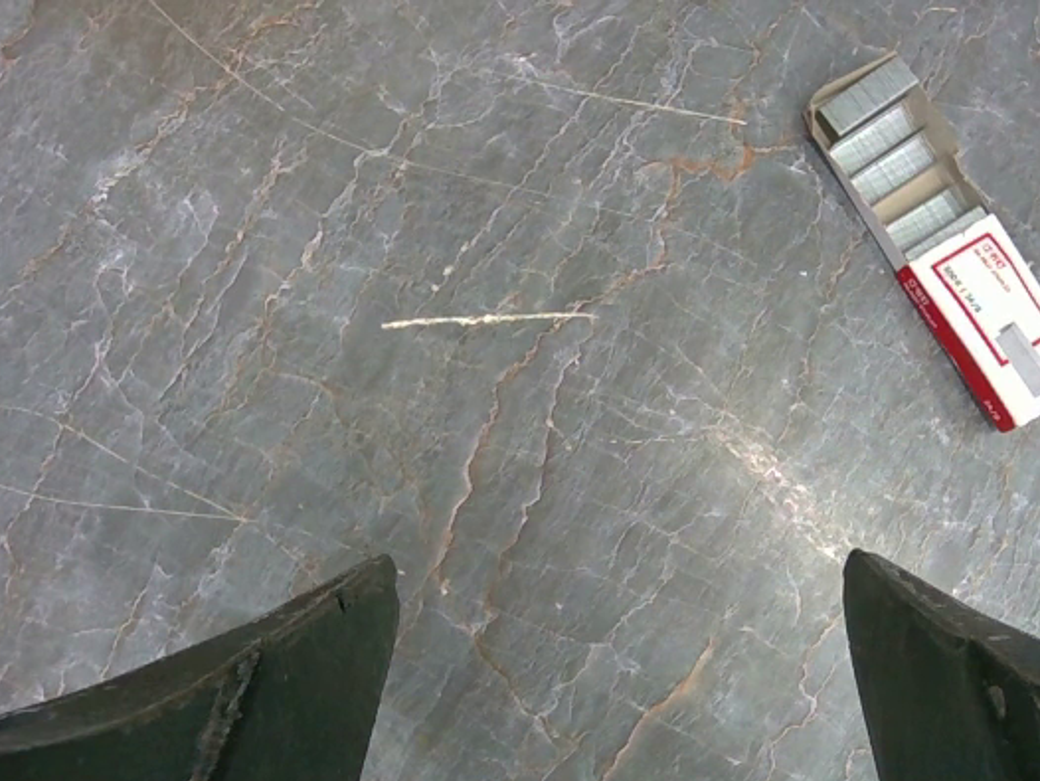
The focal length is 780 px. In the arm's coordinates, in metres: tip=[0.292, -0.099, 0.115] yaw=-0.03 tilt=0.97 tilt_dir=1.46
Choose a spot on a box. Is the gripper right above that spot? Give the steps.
Box: at (890, 149)
Going straight down, the gripper lands at: (584, 567)
Error right in the picture ≈ 0.112 m
Error up in the picture ≈ 0.149 m
Picture right, in the arm's axes = (cos(yaw), sin(yaw)) = (cos(-0.03), sin(-0.03)) = (1.000, -0.030)
Picture up, in the arm's axes = (-sin(yaw), cos(yaw)) = (0.030, 1.000)
Move = error right · picture right + error up · picture up = 0.112 · (1.000, -0.030) + 0.149 · (0.030, 1.000) = (0.116, 0.146) m
New position = tip + move = (0.292, -0.099) + (0.116, 0.146) = (0.408, 0.047) m
Distance to move = √(0.116² + 0.146²) = 0.186 m
Lined up (within 0.02 m)? 0.186 ≥ 0.02, so no
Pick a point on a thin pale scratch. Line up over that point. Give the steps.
Thin pale scratch: at (491, 317)
Going straight down, the gripper lands at: (584, 567)
Error right in the picture ≈ -0.030 m
Error up in the picture ≈ 0.082 m
Picture right, in the arm's axes = (cos(yaw), sin(yaw)) = (cos(-0.03), sin(-0.03)) = (1.000, -0.030)
Picture up, in the arm's axes = (-sin(yaw), cos(yaw)) = (0.030, 1.000)
Move = error right · picture right + error up · picture up = -0.030 · (1.000, -0.030) + 0.082 · (0.030, 1.000) = (-0.028, 0.083) m
New position = tip + move = (0.292, -0.099) + (-0.028, 0.083) = (0.264, -0.016) m
Distance to move = √((-0.028)² + 0.083²) = 0.088 m
Lined up to begin with (within 0.02 m)? 0.088 ≥ 0.02, so no
